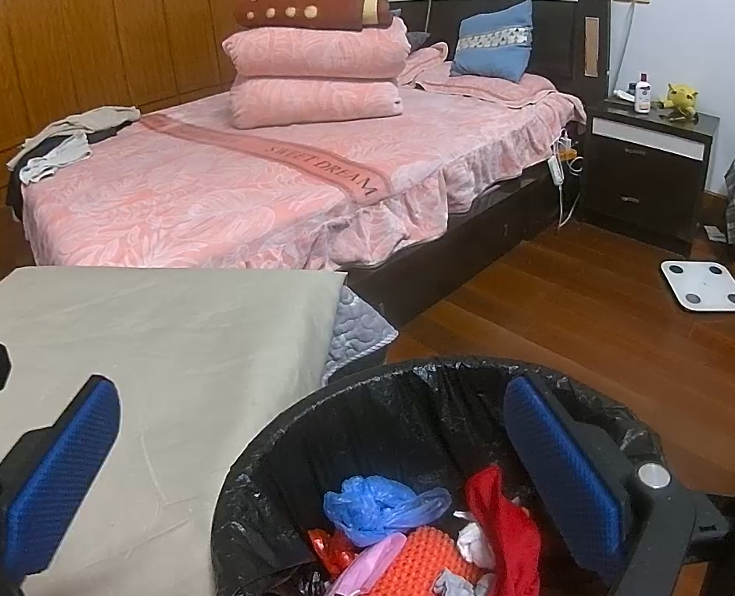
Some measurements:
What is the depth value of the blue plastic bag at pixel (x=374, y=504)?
The camera is 40 cm from the blue plastic bag at pixel (x=374, y=504).
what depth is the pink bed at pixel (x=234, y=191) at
Somewhere near 107 cm.
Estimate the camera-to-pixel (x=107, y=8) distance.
Somewhere near 251 cm.
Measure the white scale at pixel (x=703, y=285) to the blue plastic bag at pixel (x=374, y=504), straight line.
About 149 cm.
